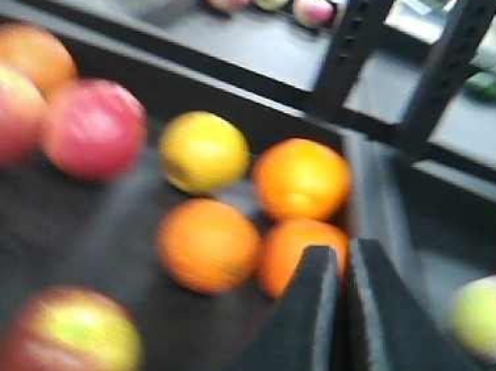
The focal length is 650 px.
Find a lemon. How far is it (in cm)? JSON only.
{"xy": [204, 151], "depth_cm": 64.7}
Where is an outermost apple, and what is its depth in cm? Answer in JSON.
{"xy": [66, 361], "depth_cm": 34.3}
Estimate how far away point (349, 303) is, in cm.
9.7
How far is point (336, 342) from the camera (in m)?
0.087
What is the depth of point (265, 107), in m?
0.810
